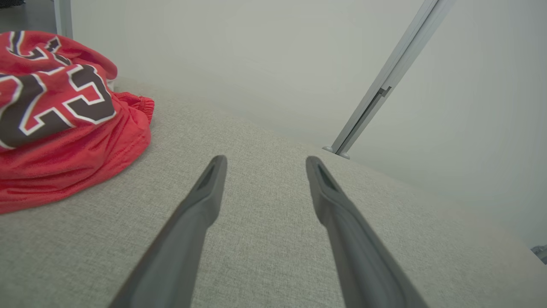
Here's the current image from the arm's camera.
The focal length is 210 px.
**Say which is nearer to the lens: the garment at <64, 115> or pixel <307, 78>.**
The garment at <64, 115>, by the look of it.

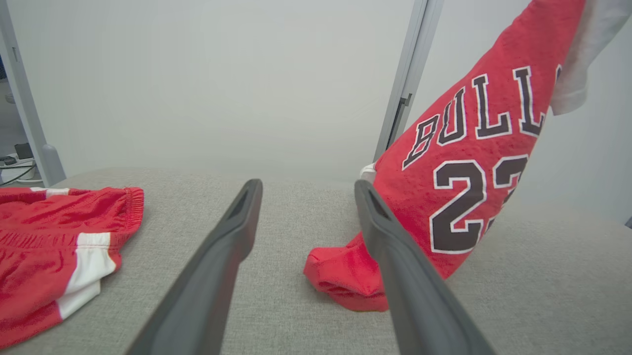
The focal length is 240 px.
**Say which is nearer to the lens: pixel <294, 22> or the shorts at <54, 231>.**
The shorts at <54, 231>, by the look of it.

